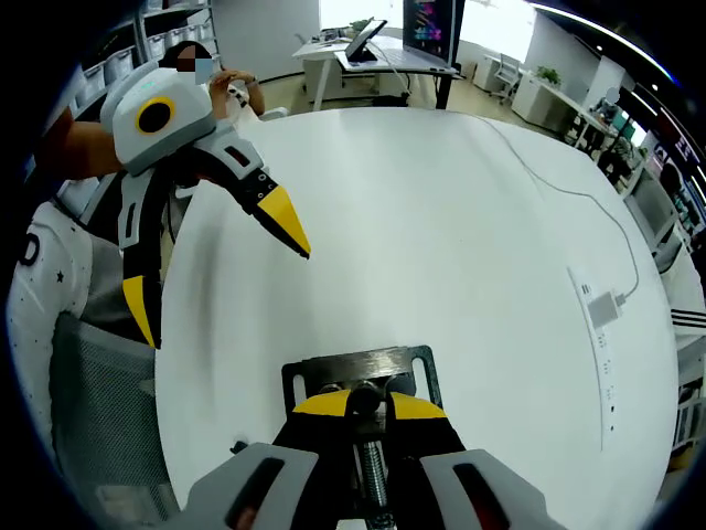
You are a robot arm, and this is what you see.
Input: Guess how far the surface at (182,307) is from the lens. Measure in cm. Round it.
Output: 22 cm.
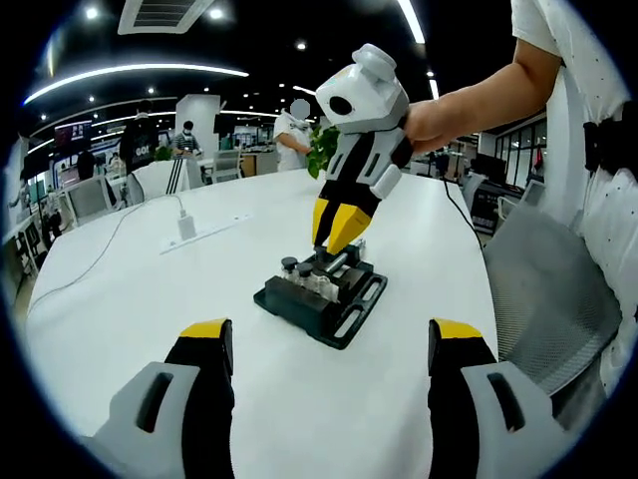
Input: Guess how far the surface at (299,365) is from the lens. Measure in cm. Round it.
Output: 18 cm.
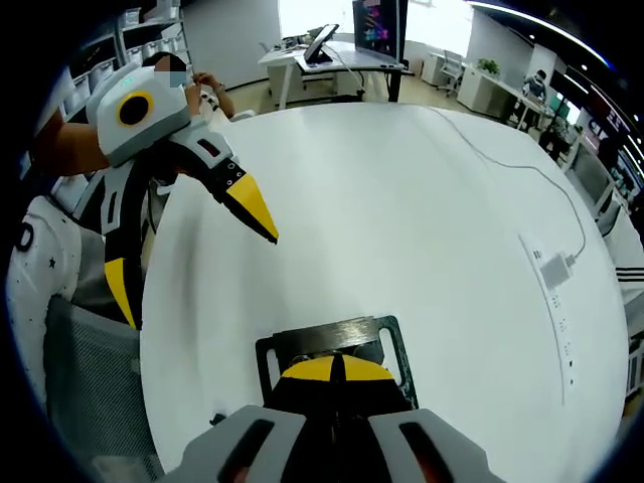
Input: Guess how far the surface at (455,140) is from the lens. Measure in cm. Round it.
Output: 36 cm.
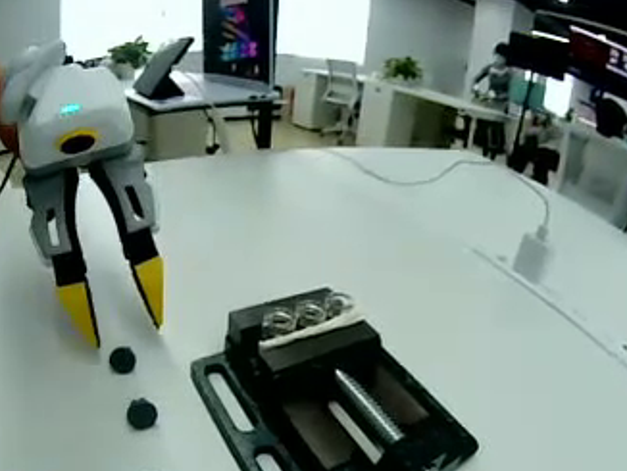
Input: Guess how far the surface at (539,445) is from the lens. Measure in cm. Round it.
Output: 23 cm.
